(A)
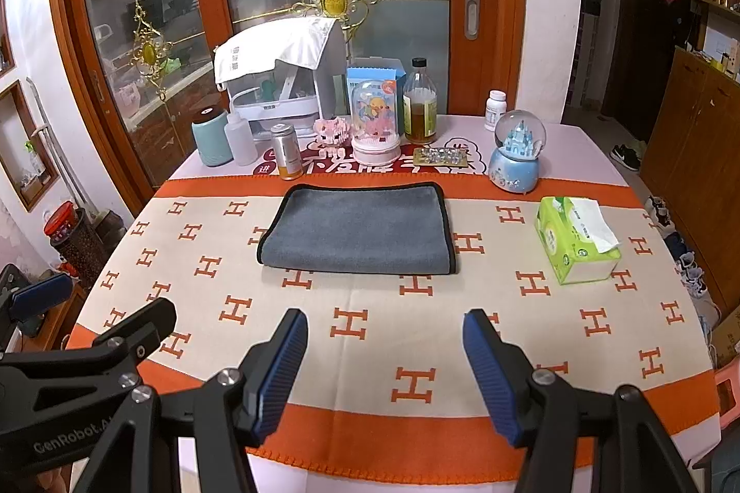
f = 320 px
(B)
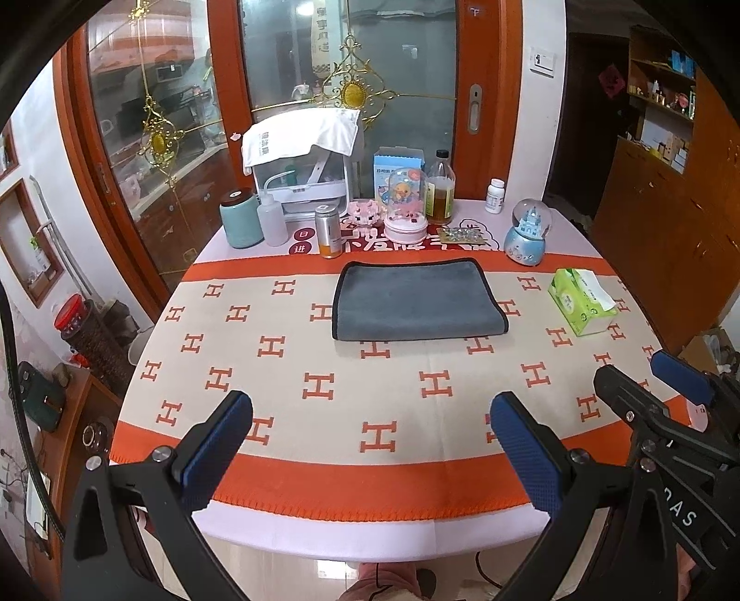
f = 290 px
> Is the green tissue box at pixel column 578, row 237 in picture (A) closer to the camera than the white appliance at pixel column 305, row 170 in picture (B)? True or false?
true
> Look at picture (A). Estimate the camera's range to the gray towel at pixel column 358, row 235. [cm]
49.9 centimeters
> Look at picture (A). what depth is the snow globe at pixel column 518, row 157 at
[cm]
53.1 centimeters
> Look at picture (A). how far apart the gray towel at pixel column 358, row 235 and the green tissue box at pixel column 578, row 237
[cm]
33.8 centimeters
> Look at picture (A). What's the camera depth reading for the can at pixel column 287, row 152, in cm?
60.5 centimeters
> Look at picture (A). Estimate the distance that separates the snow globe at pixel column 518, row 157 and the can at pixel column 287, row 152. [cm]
44.9 centimeters
